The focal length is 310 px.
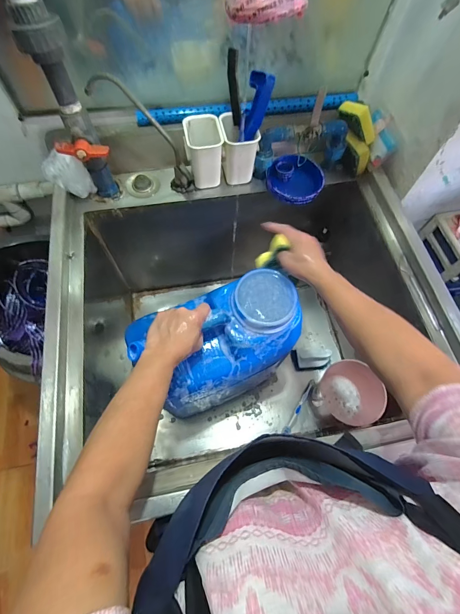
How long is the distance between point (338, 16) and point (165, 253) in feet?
2.357

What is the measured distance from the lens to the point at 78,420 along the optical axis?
19.10 inches

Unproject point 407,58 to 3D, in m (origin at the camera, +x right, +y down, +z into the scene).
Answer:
(0.334, -0.468, 0.578)

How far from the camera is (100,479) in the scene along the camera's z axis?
11.64 inches

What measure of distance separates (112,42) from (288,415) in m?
0.913

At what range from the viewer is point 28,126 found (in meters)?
0.650

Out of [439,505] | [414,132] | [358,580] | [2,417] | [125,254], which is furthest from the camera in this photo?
[2,417]

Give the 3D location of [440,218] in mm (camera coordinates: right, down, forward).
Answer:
(509, -213, 744)

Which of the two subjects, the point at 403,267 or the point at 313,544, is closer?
the point at 313,544

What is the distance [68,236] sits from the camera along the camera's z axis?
62.4cm

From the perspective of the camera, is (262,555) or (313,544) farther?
(313,544)

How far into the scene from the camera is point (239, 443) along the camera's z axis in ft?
2.713

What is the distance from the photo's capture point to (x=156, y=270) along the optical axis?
100.3cm

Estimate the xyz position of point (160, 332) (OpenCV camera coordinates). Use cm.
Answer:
(-10.7, 3.9, 47.4)

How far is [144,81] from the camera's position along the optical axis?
59.9 centimetres

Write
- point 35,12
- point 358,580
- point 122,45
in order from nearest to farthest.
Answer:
1. point 358,580
2. point 35,12
3. point 122,45

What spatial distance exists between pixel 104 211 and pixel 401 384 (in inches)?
25.13

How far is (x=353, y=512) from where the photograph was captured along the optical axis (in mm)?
236

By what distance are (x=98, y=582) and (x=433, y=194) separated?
0.828 metres

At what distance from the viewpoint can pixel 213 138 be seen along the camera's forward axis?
0.642 metres

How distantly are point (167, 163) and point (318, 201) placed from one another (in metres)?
0.394

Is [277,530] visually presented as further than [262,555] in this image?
Yes

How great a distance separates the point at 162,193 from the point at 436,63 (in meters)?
0.553
